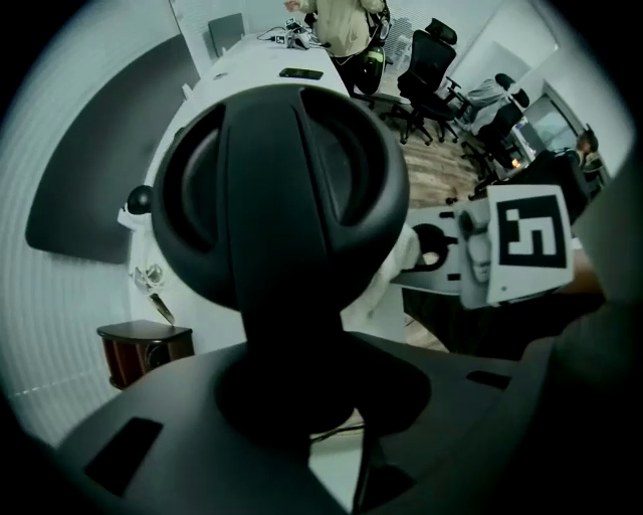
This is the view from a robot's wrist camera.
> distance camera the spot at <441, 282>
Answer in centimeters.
12.4 centimeters
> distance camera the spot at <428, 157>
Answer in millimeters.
1258 millimeters
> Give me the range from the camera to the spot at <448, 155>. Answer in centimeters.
131.3 centimeters
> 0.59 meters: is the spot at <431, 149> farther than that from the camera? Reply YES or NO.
YES
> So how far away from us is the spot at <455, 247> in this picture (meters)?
0.119 meters
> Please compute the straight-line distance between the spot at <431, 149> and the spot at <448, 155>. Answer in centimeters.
29.5 centimeters
